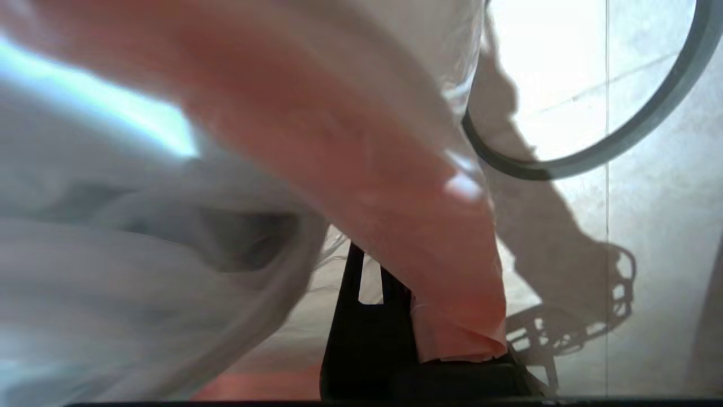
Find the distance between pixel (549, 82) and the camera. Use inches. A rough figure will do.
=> 14 in
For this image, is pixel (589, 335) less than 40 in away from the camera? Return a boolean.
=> true
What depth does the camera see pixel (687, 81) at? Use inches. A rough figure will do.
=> 14 in
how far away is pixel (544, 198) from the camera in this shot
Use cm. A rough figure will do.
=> 44 cm
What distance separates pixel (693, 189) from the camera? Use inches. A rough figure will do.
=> 18 in
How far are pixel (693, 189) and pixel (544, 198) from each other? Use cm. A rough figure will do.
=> 21 cm
